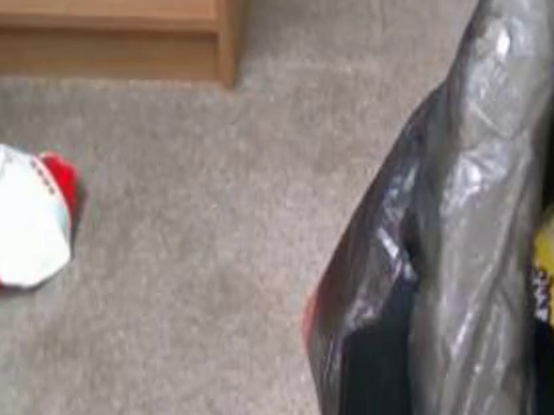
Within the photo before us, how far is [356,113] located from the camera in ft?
2.45

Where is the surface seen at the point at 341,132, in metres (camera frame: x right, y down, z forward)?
(0.073, -0.061, 0.727)

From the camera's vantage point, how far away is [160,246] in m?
0.64

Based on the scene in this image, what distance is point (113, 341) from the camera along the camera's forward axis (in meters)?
0.57

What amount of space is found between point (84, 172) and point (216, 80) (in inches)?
6.90

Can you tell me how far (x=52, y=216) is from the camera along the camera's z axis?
2.045 feet

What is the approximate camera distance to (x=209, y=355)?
553 millimetres

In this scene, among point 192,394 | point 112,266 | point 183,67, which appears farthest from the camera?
point 183,67

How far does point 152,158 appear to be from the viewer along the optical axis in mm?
713

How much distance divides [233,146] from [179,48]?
5.11 inches

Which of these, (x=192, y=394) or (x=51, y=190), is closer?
(x=192, y=394)

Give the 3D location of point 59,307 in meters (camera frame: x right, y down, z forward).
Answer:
(-0.184, 0.067, 0.595)

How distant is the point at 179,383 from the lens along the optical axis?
538mm

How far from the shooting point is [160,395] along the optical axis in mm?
533

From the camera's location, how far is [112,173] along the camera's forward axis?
2.306 ft

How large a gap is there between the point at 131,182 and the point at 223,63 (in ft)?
0.52

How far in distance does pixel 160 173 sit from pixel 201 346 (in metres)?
0.19

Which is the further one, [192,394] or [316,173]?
[316,173]

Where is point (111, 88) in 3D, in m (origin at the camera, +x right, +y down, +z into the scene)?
(-0.183, -0.098, 0.794)

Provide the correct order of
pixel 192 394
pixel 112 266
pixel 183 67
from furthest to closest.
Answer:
pixel 183 67, pixel 112 266, pixel 192 394

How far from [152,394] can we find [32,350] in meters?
0.11

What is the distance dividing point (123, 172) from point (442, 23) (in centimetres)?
43.0
